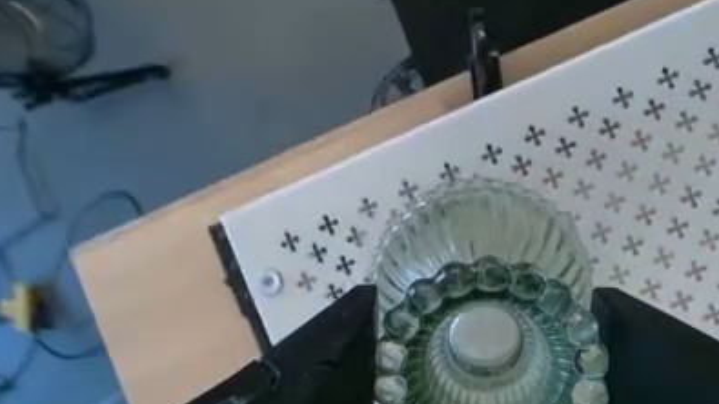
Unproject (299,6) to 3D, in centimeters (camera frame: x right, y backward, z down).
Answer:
(-11.6, -122.9, -39.5)

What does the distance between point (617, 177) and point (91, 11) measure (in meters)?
1.377

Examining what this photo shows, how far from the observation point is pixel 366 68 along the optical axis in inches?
46.89

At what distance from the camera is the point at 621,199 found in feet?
0.629

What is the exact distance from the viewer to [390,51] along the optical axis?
1.180m

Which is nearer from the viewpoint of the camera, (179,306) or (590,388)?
(590,388)

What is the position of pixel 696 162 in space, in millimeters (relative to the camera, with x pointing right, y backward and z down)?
(113, -185, -13)

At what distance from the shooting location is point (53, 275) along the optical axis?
135.1 cm

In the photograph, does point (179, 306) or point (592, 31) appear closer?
point (592, 31)

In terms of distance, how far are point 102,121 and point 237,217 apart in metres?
1.212

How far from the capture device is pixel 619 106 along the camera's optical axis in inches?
7.54

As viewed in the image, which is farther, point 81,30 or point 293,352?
point 81,30

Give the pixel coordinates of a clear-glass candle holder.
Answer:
[485,337]

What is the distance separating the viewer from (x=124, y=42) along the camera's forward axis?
4.330 feet

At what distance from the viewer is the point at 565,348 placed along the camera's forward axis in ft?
0.308

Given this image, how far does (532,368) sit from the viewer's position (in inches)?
3.82

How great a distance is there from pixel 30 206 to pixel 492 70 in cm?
129.7

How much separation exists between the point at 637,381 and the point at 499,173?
12.7 centimetres
